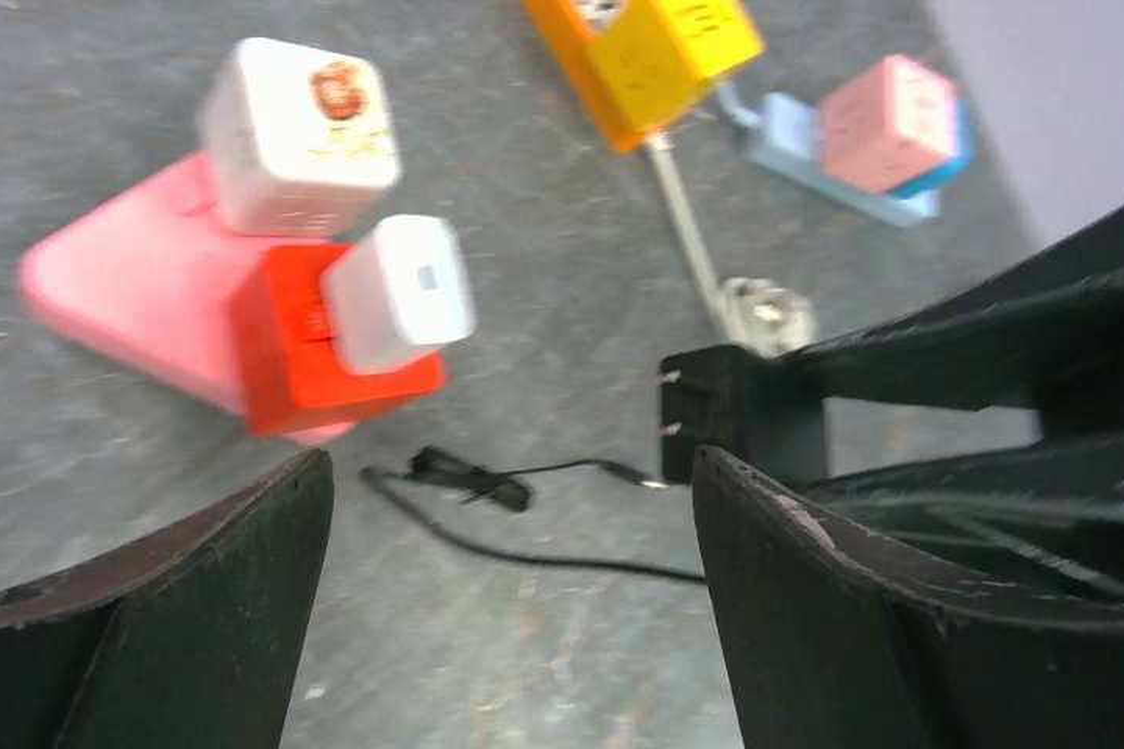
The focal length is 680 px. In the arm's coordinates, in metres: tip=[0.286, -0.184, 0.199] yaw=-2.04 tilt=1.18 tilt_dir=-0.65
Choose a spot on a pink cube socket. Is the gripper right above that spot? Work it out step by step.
Pink cube socket: at (885, 116)
Where the gripper would land: (349, 513)
Offset right in the picture: about 0.305 m
Offset up in the picture: about 0.249 m
Picture right, in the arm's axes = (cos(yaw), sin(yaw)) = (cos(-2.04), sin(-2.04)) = (-0.452, -0.892)
Picture up, in the arm's axes = (-sin(yaw), cos(yaw)) = (0.892, -0.452)
Move = offset right * picture right + offset up * picture up = 0.305 * (-0.452, -0.892) + 0.249 * (0.892, -0.452) = (0.084, -0.385) m
Goal = tip + move = (0.286, -0.184) + (0.084, -0.385) = (0.370, -0.569) m
Length of the move = sqrt(0.084^2 + (-0.385)^2) = 0.394 m
Lined up (within 0.02 m)? 0.394 >= 0.02, so no
